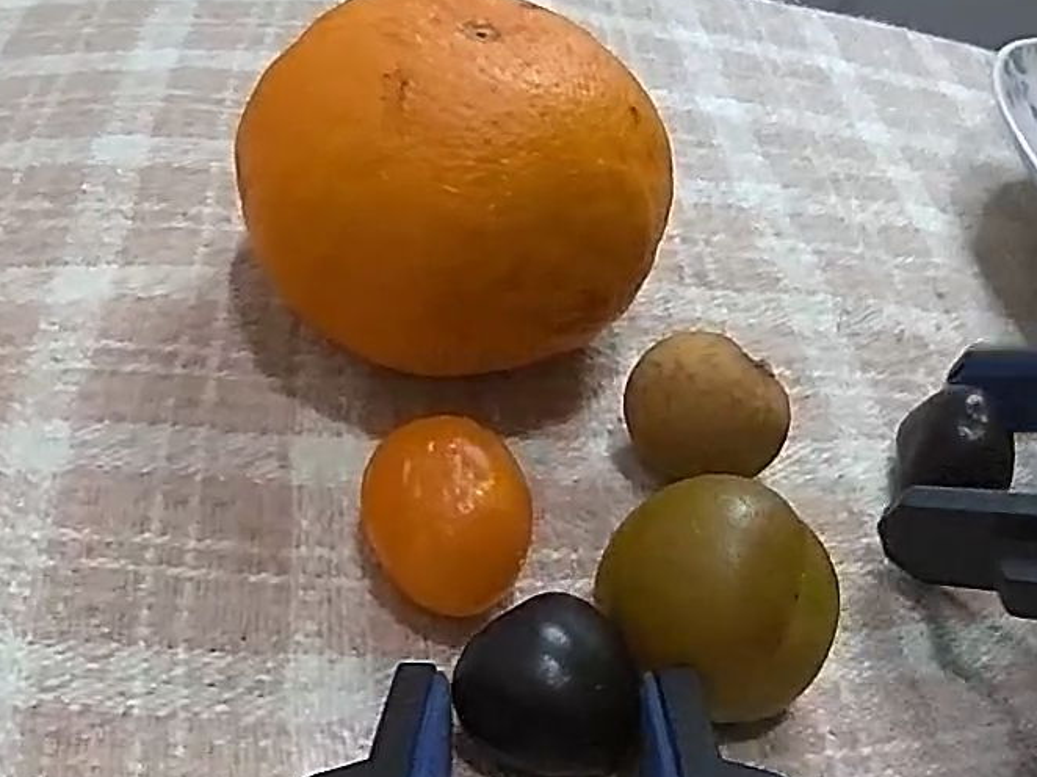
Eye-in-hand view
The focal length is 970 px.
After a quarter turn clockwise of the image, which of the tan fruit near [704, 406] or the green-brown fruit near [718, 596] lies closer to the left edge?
The green-brown fruit
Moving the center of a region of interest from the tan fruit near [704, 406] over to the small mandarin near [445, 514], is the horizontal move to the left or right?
Left
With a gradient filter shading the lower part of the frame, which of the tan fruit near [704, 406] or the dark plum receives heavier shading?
The dark plum
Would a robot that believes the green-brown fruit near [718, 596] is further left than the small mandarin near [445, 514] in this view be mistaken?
Yes
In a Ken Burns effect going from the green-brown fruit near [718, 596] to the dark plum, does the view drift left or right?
Left
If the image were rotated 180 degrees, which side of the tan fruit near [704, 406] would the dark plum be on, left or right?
Right
